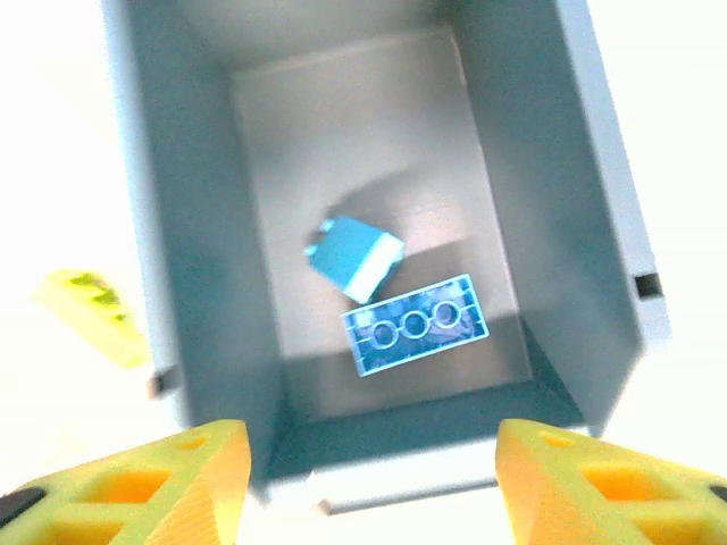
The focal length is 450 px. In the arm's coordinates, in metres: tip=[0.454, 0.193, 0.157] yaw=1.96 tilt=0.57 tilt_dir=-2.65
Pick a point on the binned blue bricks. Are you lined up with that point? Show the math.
Binned blue bricks: pixel (415, 324)
Going straight down, the gripper lands at: (388, 370)
Error right in the picture ≈ 0.013 m
Error up in the picture ≈ 0.025 m
Picture right, in the arm's axes = (cos(yaw), sin(yaw)) = (cos(1.96), sin(1.96)) = (-0.379, 0.925)
Picture up, in the arm's axes = (-sin(yaw), cos(yaw)) = (-0.925, -0.379)
Move = error right × picture right + error up × picture up = 0.013 × (-0.379, 0.925) + 0.025 × (-0.925, -0.379) = (-0.028, 0.003) m
Goal = tip + move = (0.454, 0.193) + (-0.028, 0.003) = (0.426, 0.196) m
Distance to move = √((-0.028)² + 0.003²) = 0.028 m
Lined up (within 0.02 m)? 0.028 ≥ 0.02, so no
